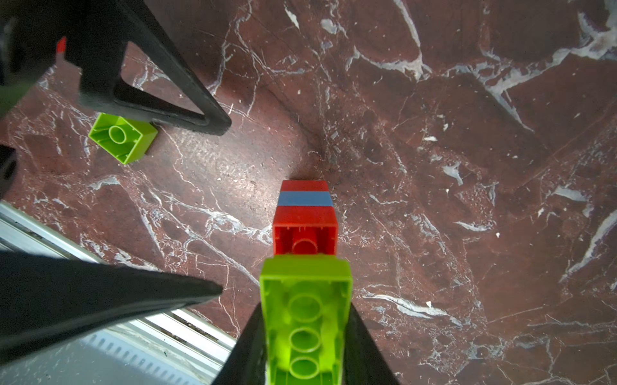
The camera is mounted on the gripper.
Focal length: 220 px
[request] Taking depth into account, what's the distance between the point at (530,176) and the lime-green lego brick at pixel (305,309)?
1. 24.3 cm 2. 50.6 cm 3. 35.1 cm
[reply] 1.
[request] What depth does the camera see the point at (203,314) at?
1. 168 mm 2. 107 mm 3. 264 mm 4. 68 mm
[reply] 3.
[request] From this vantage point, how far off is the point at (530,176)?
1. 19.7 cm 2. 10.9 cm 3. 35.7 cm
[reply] 1.
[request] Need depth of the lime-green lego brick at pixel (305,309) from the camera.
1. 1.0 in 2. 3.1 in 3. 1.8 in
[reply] 2.
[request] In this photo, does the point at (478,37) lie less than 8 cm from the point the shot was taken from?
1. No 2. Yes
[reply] 1.
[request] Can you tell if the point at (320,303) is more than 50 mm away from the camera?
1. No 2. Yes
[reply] 2.
